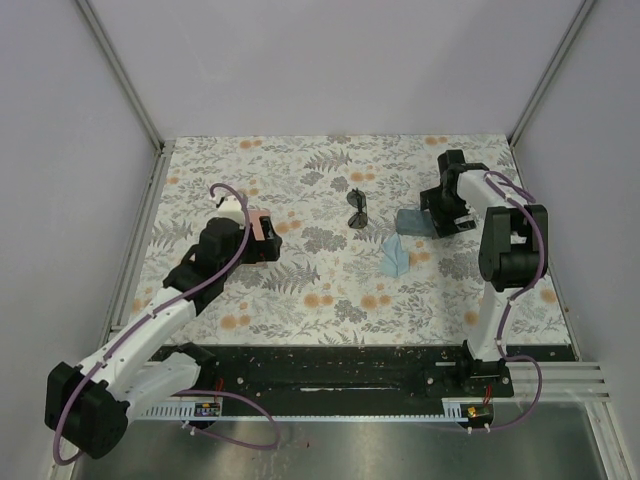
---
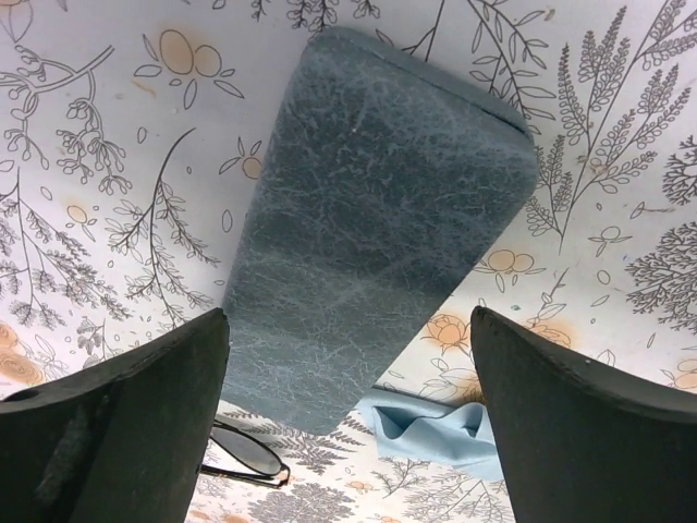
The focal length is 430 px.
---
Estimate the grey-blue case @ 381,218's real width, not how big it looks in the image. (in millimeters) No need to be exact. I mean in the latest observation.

I'd estimate 63 mm.

